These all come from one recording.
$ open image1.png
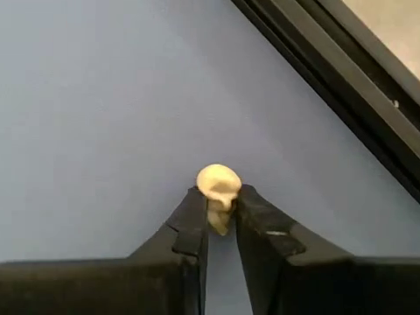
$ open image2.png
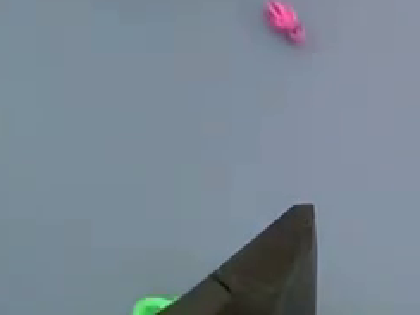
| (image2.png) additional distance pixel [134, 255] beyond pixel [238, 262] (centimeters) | 28.3 |
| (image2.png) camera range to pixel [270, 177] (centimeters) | 37.5 |
